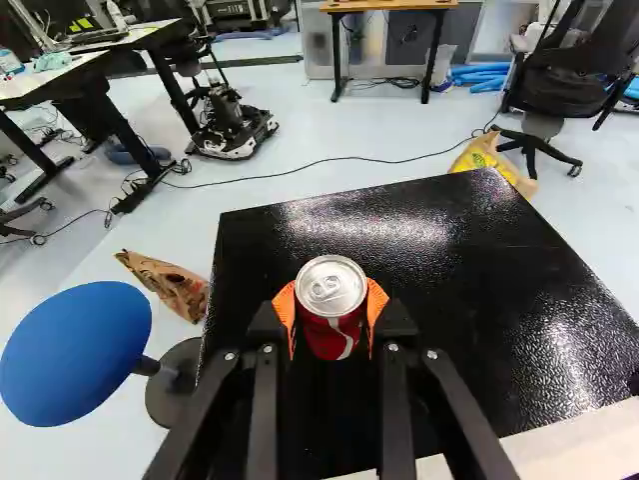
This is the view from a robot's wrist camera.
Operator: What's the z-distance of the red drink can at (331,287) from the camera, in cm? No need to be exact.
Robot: Depth: 19 centimetres.
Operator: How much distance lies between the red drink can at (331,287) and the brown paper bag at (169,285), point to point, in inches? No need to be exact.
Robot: Close to 39 inches.
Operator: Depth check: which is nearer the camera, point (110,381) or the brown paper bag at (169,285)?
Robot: The nearer one is point (110,381).
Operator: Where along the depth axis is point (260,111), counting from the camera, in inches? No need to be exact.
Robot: Around 81 inches.
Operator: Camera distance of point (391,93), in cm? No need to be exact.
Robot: It's about 242 centimetres away.
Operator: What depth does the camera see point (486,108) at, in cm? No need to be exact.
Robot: 212 centimetres.
